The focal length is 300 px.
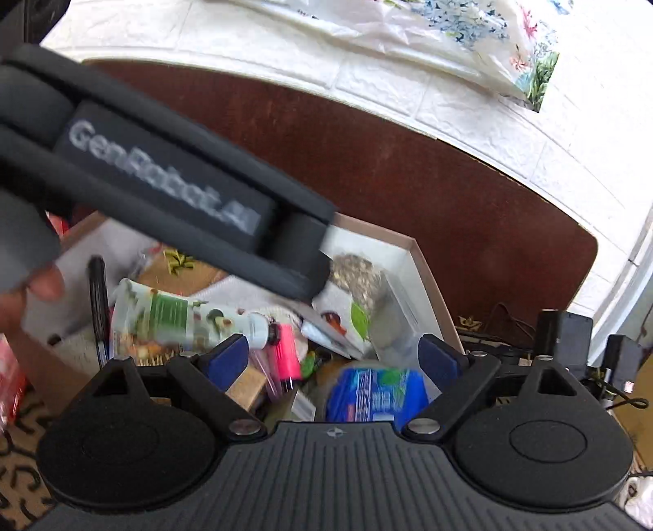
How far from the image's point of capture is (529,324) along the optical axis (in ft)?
1.424

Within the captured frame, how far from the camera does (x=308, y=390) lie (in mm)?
214

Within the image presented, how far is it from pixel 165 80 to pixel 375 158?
261 millimetres

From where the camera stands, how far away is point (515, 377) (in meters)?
0.074

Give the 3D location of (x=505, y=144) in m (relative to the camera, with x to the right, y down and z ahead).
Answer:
(0.227, -0.159, 0.337)

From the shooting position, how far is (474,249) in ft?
1.212

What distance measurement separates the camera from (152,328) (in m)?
0.154

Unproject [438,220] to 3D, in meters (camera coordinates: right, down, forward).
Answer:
(0.125, -0.052, 0.350)

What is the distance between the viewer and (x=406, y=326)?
0.253 m

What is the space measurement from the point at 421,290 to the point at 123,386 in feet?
0.838

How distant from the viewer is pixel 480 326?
0.427 m

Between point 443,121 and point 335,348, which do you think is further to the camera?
point 443,121

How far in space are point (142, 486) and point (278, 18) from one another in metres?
0.385

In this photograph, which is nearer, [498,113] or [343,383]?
[343,383]

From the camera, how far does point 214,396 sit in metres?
0.067

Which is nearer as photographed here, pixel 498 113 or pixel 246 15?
pixel 246 15

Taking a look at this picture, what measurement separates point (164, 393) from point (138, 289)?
11.6 cm

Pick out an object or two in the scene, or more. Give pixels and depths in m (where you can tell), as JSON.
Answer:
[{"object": "black pen", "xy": [97, 302], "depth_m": 0.175}, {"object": "patterned mat", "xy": [20, 449]}, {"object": "tube", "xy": [179, 318], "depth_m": 0.168}]
